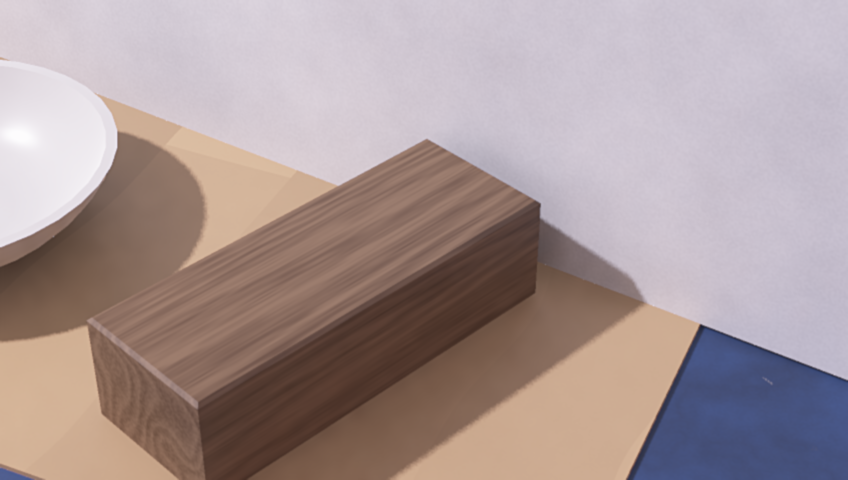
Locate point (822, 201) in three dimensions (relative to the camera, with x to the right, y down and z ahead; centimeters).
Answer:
(8.9, -0.9, 35.3)

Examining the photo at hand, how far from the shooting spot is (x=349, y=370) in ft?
1.17

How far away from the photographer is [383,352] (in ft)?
1.19

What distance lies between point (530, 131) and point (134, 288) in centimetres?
10.8

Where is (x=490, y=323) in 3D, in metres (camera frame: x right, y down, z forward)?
(0.016, 0.021, 0.391)

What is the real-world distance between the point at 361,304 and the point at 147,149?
0.420 ft

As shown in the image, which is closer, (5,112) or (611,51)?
(611,51)

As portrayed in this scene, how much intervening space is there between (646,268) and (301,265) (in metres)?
0.09

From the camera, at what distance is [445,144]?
408 mm

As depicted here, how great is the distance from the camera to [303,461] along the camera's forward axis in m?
0.35

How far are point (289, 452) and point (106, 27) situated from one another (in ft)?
0.53

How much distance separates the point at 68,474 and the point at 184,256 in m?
0.08

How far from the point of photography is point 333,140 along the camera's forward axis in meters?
0.43

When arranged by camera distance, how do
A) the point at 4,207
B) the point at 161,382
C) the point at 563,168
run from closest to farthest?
the point at 161,382 → the point at 563,168 → the point at 4,207

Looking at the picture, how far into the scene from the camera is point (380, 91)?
41.1cm

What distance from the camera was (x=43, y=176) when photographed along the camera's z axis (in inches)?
17.01

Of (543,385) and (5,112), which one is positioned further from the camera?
(5,112)

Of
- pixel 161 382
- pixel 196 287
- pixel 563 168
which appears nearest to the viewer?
pixel 161 382

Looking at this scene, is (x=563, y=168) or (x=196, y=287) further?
(x=563, y=168)

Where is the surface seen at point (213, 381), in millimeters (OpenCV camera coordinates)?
(-44, 30, 329)

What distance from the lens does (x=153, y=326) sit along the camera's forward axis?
1.127 feet

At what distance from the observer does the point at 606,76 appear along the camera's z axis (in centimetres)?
36.8

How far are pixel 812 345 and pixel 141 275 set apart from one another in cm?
16.8
